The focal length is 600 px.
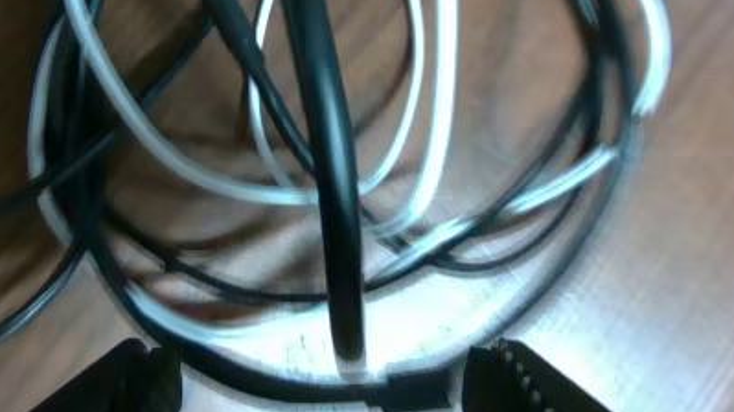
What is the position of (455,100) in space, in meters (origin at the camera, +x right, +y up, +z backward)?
(0.028, 0.035, -0.196)

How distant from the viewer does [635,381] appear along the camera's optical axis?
9.07 inches

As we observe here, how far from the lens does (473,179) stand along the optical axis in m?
0.20

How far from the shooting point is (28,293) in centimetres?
16.2

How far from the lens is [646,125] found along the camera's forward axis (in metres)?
0.22

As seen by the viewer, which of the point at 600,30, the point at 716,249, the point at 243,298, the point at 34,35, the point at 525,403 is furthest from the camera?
the point at 716,249

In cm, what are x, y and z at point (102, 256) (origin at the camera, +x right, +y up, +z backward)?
(-7.6, -1.4, -16.6)

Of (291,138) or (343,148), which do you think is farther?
(291,138)

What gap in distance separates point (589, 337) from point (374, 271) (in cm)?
8.6

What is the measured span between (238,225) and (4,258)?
0.07 m

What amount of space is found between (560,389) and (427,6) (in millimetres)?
141

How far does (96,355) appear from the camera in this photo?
0.17 metres

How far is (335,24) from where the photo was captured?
18.1 cm

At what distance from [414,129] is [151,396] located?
0.441ft

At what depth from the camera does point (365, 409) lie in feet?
0.65

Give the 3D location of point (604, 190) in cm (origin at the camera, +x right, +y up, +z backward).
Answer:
(8.3, 0.6, -21.7)

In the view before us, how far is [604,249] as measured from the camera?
220 mm

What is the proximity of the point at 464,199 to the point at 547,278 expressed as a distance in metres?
0.04

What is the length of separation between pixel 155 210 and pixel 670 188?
0.18 metres

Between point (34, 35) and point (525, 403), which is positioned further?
point (34, 35)

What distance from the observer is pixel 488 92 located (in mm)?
199

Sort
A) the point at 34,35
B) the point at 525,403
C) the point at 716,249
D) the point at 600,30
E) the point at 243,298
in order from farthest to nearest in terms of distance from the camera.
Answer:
the point at 716,249
the point at 600,30
the point at 243,298
the point at 34,35
the point at 525,403

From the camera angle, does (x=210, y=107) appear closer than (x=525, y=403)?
No
